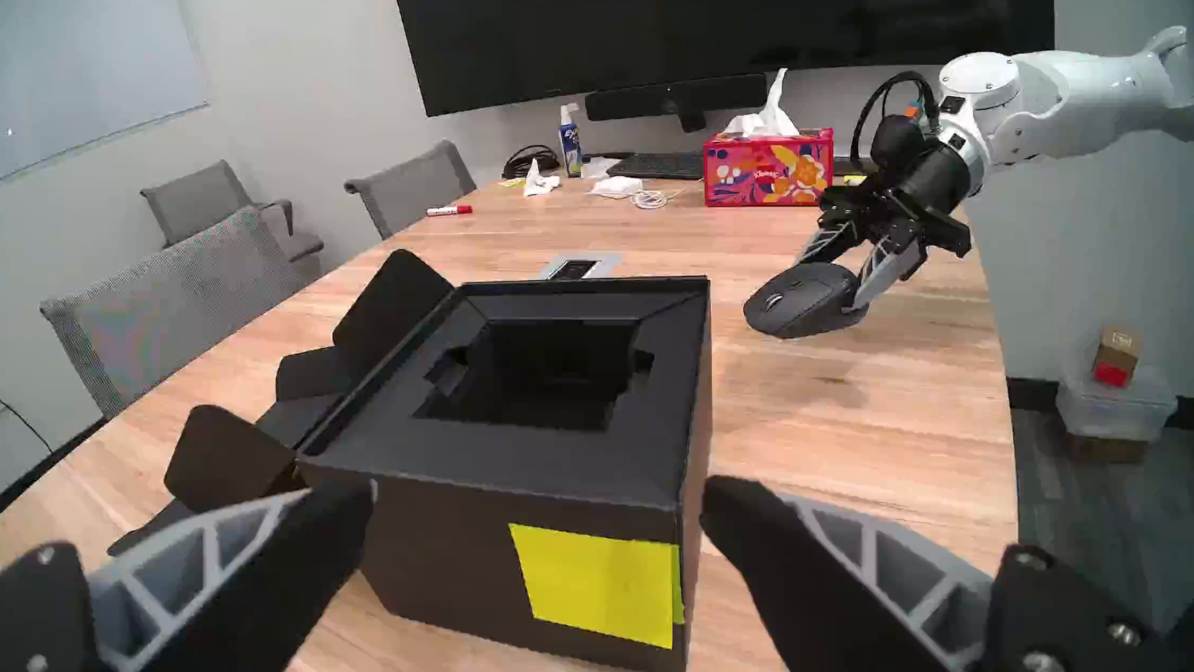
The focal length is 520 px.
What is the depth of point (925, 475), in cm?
36.8
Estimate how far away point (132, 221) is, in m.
2.075
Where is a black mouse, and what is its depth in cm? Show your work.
Position in the image: (803, 300)
Edge pixels: (744, 310), (858, 289)
Apparent size = √((858 − 744)² + (310 − 289)²) = 116 px
Real size ≈ 9.2 cm
Distance = focal length × real size / apparent size = 520 × 9.2 / 116 = 41.2 cm
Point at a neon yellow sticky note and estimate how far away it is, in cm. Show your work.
Position in the image: (585, 580)
Edge pixels: (524, 577), (680, 597)
Apparent size = √((680 − 524)² + (597 − 577)²) = 157 px
Real size ≈ 7.9 cm
Distance = focal length × real size / apparent size = 520 × 7.9 / 157 = 26.2 cm
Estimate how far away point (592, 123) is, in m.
1.520
